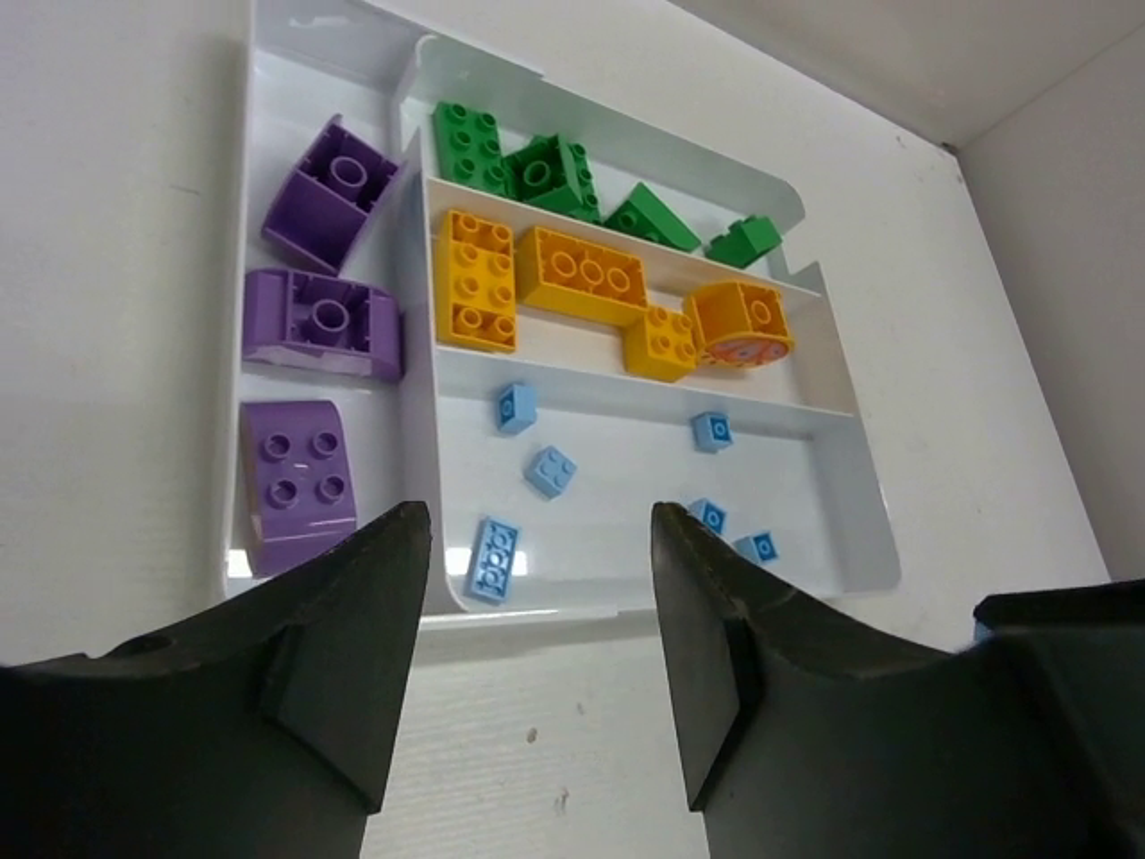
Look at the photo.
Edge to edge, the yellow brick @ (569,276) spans 4 cm.
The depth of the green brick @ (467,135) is 33 cm.
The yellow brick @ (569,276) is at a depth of 33 cm.
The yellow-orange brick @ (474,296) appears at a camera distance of 29 cm.
